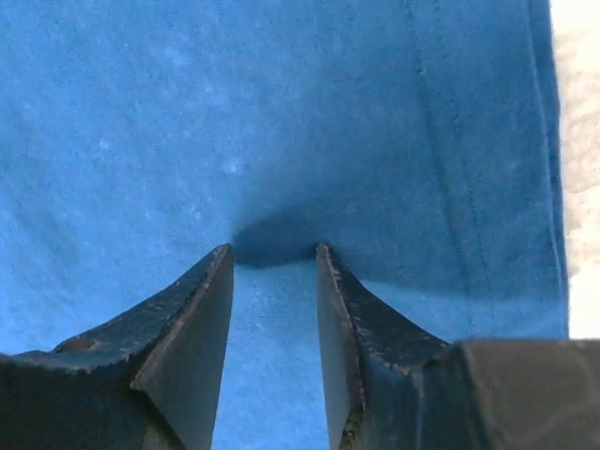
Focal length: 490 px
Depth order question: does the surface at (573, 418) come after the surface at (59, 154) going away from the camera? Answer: no
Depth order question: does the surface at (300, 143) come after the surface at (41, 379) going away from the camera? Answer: yes
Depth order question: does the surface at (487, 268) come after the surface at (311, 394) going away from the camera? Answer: no
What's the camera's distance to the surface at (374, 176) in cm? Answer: 13.3 centimetres
